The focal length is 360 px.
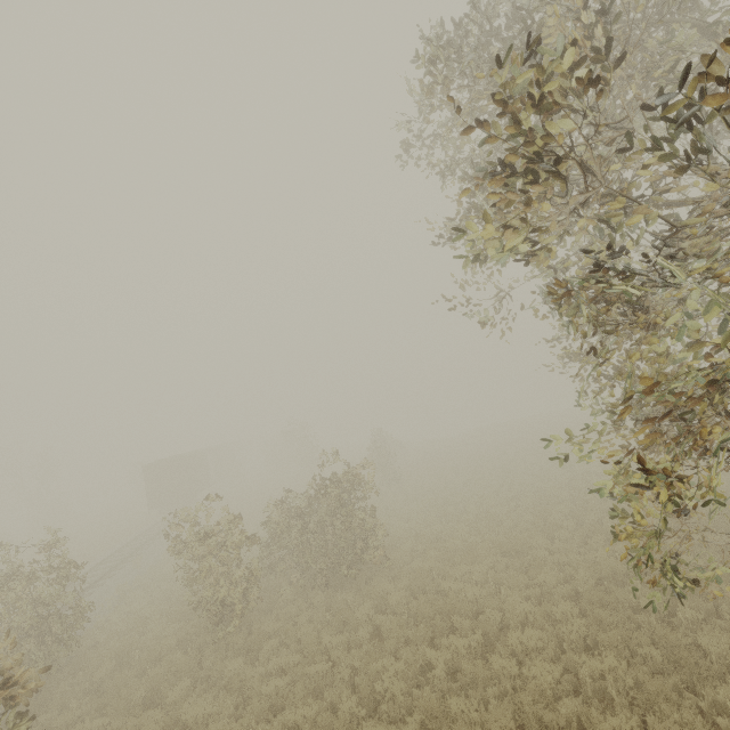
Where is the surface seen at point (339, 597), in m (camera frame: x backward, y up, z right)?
(-11.88, -7.55, -0.83)

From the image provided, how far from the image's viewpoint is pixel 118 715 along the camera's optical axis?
8797 millimetres

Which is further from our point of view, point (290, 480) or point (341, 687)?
point (290, 480)

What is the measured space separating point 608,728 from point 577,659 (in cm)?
166

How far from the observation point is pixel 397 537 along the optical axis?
16219mm

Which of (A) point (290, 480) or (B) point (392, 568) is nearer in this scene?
(B) point (392, 568)

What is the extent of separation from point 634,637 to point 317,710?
6.60 m

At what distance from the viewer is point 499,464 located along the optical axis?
2697 centimetres

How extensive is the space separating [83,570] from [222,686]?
699 inches

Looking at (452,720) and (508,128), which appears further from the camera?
(452,720)

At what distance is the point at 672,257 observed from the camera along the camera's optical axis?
2576mm

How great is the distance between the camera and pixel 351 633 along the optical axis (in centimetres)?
988

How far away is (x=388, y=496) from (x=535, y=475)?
884 centimetres

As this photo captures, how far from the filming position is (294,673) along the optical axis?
8828 millimetres

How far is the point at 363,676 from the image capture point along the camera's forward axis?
823cm

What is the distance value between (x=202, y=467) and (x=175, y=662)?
93.5 ft

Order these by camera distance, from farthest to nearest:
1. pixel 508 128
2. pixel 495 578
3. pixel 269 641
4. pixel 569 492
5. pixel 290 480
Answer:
pixel 290 480, pixel 569 492, pixel 495 578, pixel 269 641, pixel 508 128

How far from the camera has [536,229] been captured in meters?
3.44

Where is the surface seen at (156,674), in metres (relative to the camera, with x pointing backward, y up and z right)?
(-9.39, -7.97, -5.36)

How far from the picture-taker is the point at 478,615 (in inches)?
397

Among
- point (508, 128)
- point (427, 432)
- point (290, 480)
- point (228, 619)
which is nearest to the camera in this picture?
point (508, 128)
